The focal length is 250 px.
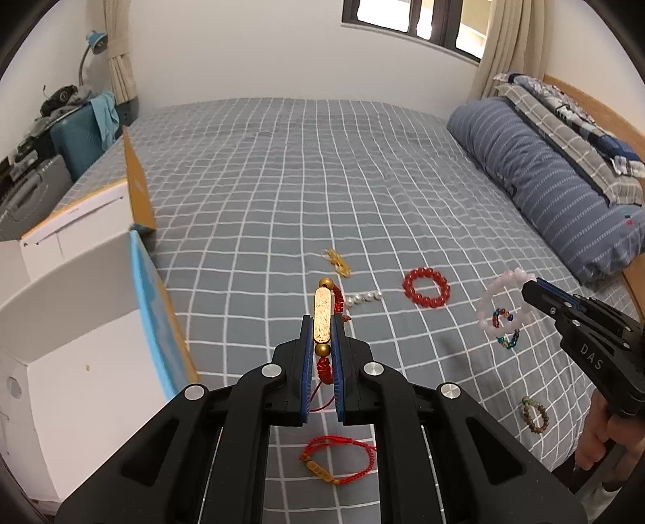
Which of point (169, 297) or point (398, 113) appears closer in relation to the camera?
point (169, 297)

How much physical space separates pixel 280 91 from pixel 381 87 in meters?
0.456

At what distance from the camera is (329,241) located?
0.399m

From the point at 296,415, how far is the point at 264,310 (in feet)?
0.792

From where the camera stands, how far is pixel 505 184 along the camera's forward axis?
2.103ft

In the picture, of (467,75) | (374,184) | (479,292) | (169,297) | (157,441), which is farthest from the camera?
(467,75)

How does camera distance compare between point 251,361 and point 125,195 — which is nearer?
point 251,361

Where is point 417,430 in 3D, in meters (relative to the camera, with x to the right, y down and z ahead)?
(0.024, 0.041, 0.048)

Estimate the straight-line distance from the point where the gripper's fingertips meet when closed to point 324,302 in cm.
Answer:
1.5

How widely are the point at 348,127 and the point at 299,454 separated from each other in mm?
921

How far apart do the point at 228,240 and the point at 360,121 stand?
736 millimetres

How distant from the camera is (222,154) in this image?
24.20 inches

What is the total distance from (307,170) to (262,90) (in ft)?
2.171

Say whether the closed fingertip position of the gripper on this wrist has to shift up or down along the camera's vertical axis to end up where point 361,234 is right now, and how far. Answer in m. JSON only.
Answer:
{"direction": "up", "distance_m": 0.086}

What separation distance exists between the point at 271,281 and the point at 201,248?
132mm

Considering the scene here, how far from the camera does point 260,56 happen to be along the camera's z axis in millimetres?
755

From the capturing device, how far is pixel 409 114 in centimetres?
92.0

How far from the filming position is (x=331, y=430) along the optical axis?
0.689ft

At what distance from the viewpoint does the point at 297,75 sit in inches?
33.20

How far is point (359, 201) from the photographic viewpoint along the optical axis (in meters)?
0.494

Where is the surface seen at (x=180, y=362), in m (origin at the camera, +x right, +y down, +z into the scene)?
(-0.126, 0.087, 0.184)

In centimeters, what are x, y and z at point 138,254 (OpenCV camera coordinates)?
(-17.0, -1.0, 18.5)

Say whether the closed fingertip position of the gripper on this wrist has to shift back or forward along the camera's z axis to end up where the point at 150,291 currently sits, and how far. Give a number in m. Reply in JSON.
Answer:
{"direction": "forward", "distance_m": 0.057}

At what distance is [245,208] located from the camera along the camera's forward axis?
442 millimetres

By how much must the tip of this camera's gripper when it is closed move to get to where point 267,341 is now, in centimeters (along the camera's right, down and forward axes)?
(-6.1, 5.2, 13.7)

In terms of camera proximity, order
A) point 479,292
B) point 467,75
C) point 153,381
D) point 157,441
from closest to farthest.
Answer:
1. point 157,441
2. point 153,381
3. point 479,292
4. point 467,75

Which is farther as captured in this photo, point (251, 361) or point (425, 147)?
point (425, 147)
